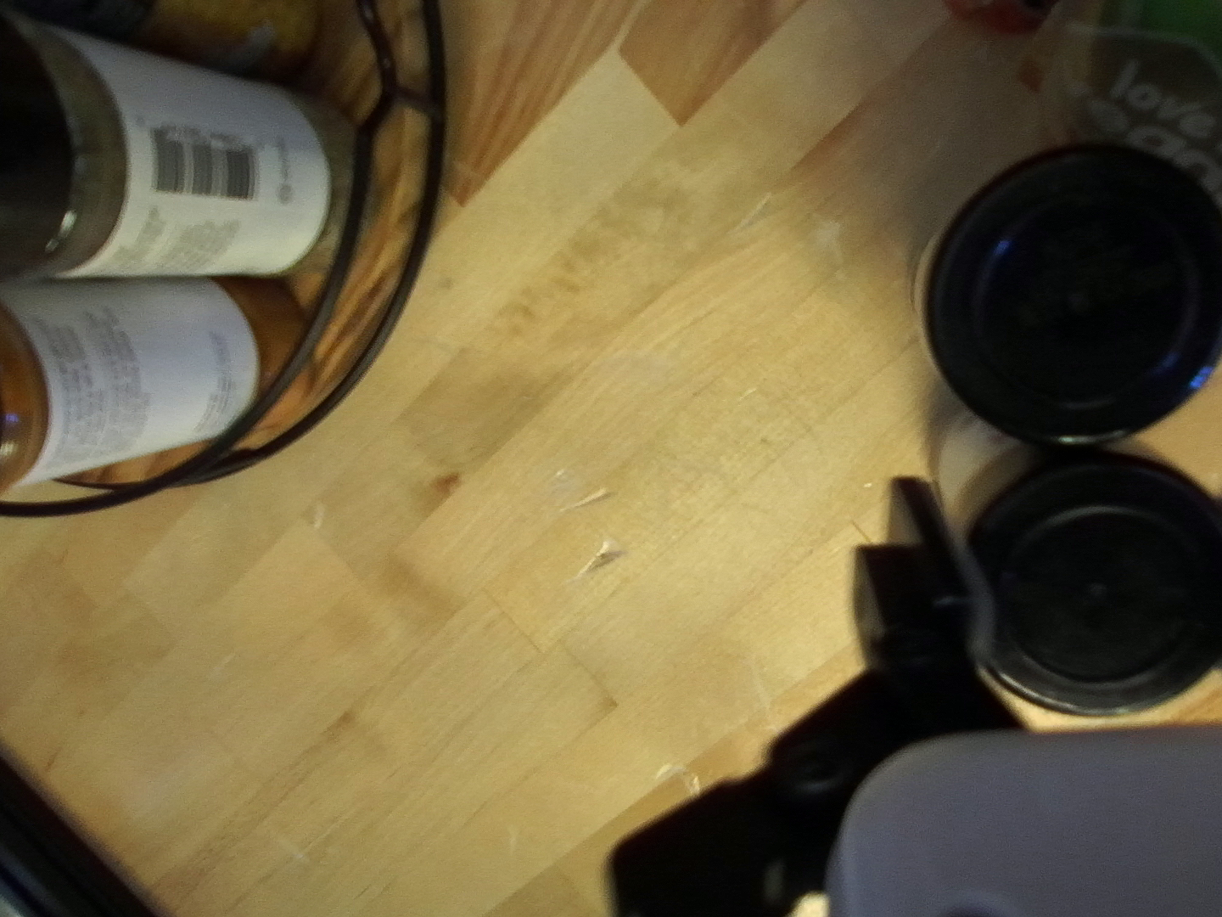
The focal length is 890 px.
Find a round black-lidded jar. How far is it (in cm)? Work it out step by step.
Location: (1104, 587)
Opposite edges: (1088, 454), (1134, 710)
Apparent span = √((1134 - 1088)² + (710 - 454)²) = 260 px
Real span ≈ 4.3 cm
Distance = focal length · real span / apparent span = 890 · 4.3 / 260 = 14.7 cm
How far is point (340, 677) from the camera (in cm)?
29.7
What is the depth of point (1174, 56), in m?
0.132
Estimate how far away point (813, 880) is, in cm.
9.8
